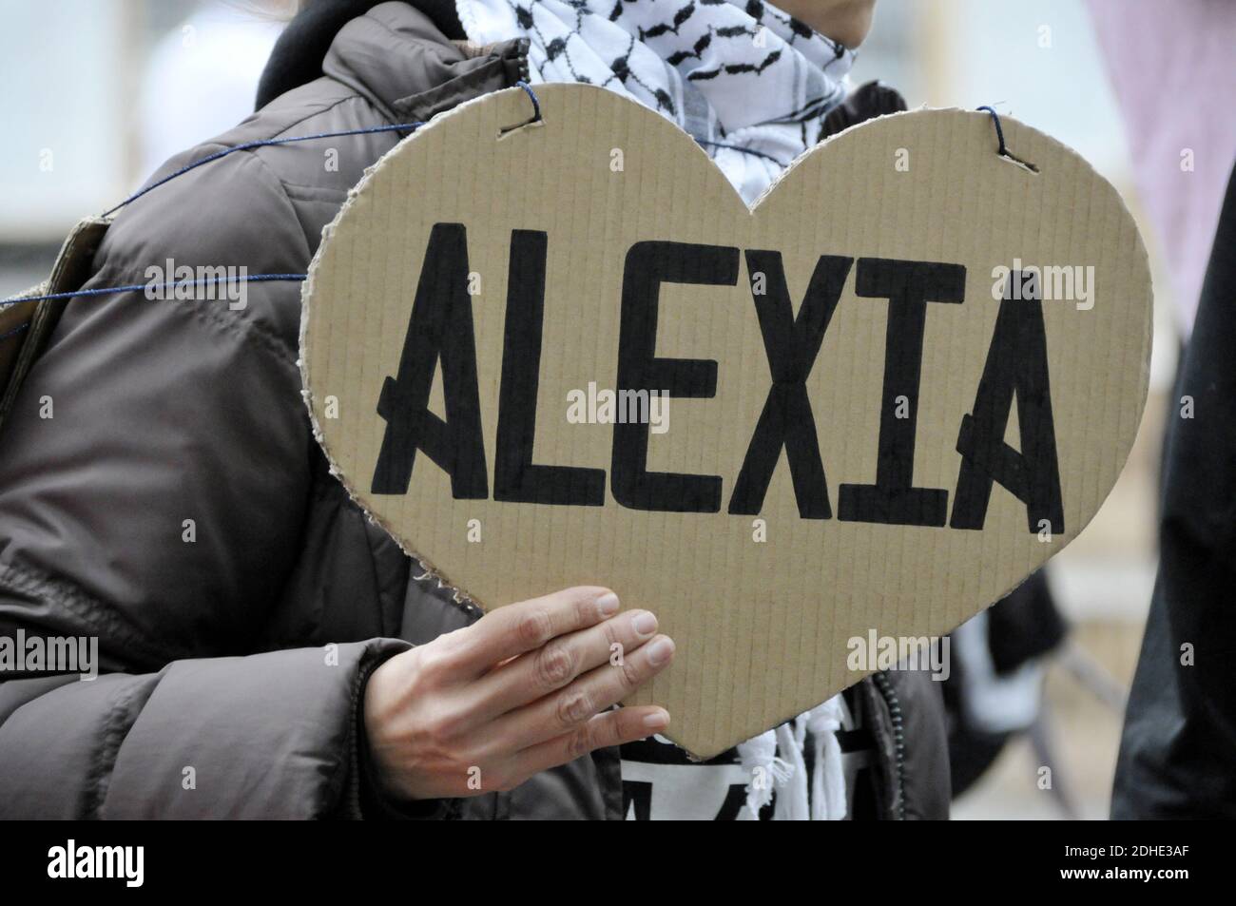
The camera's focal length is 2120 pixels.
Operator: what length is the heart-shaped placard located at (771,363)
Tell me briefly.
Robot: It comes to about 420 mm.
Operator: What depth would a depth sensor at the camera report for the heart-shaped placard located at (771,363)? Tell me briefly.
Robot: Maybe 1062 mm.
